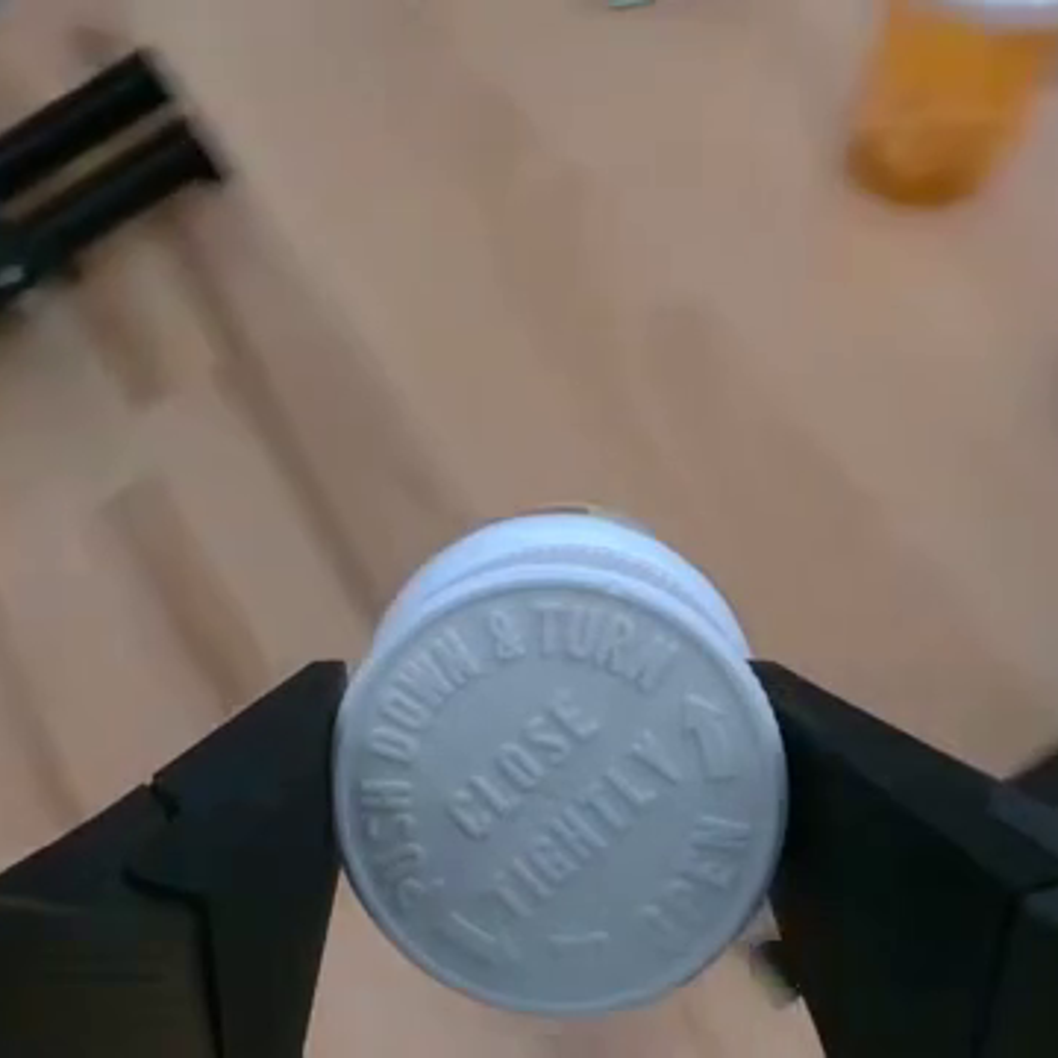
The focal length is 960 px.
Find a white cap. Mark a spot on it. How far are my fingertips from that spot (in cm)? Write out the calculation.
Where the fingertips would meet: pixel (552, 696), depth ≈ 10.9 cm
White cap: pixel (562, 765), depth ≈ 8.7 cm
Forward = object depth - fingertip depth = 8.7 - 10.9 = -2.2 cm
Right of the fingertips ≈ -0.1 cm
Down from the fingertips ≈ 0.3 cm
Total distance = sqrt(forward^2 + right^2 + down^2) = sqrt((-2.2)^2 + (-0.1)^2 + 0.3^2) = 2.2 cm
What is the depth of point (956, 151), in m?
0.230
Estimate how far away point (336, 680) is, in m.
0.100
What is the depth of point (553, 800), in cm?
8.7
